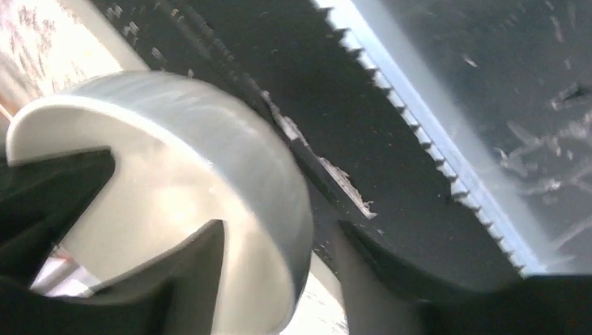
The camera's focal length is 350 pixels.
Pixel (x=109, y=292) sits 6.7 centimeters from the camera.
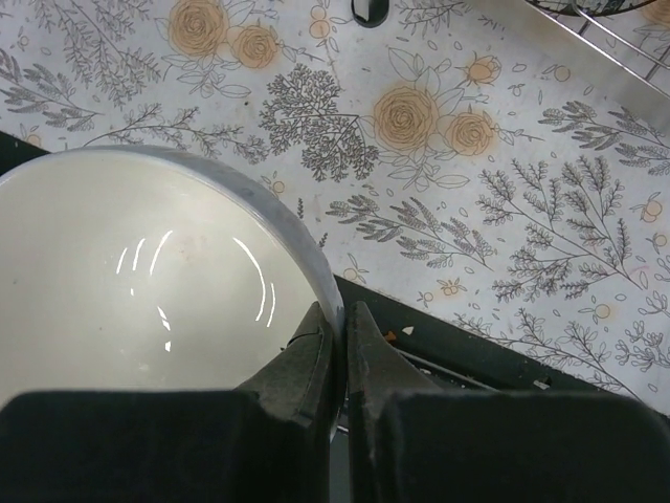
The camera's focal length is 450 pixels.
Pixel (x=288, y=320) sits 15.5 centimeters from the camera.
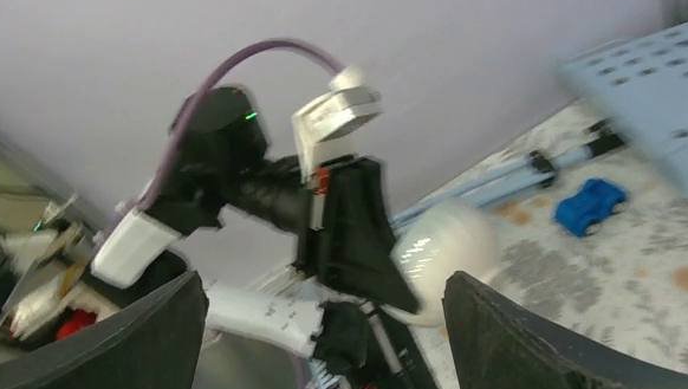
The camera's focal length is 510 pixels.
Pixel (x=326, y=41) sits 78.3 centimeters from the camera.
